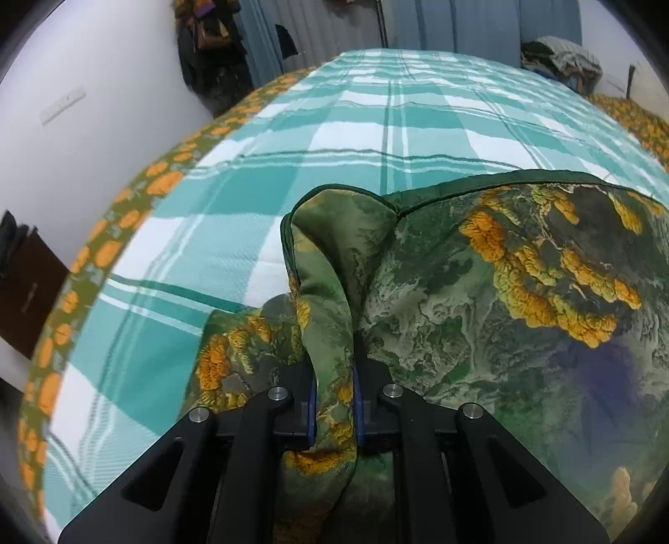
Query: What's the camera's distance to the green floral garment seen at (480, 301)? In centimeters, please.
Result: 9.4
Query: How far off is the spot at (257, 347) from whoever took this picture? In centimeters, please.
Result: 10.6
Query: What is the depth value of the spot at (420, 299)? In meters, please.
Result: 0.105
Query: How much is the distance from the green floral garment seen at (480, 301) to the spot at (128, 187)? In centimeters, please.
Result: 42.1
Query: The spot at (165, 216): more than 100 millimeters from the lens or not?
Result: yes
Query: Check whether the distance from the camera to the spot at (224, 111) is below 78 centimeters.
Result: no
